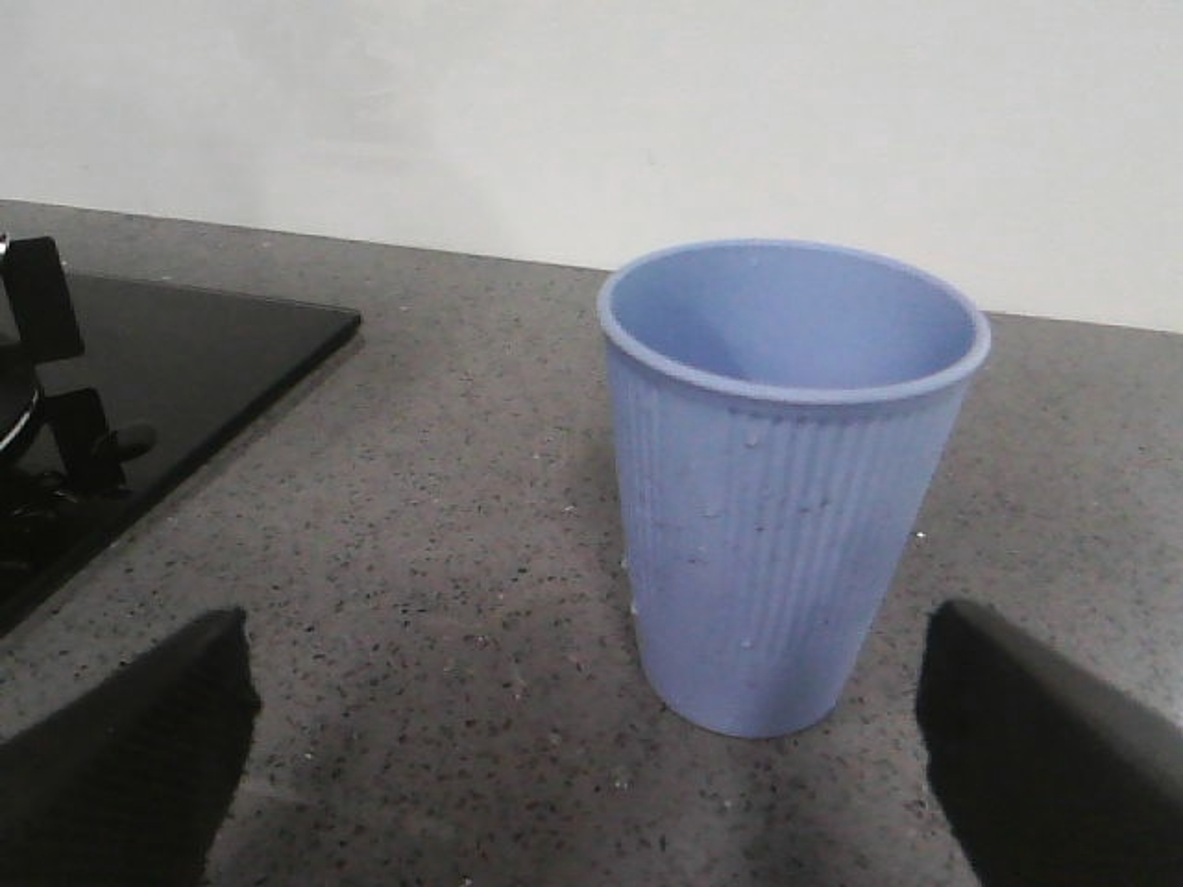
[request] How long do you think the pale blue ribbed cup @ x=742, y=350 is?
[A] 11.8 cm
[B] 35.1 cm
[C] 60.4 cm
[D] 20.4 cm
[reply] [A]
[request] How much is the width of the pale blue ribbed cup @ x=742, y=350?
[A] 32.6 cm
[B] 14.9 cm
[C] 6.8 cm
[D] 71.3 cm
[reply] [C]
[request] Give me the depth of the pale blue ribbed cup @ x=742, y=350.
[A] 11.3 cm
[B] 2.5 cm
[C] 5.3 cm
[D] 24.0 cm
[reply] [D]
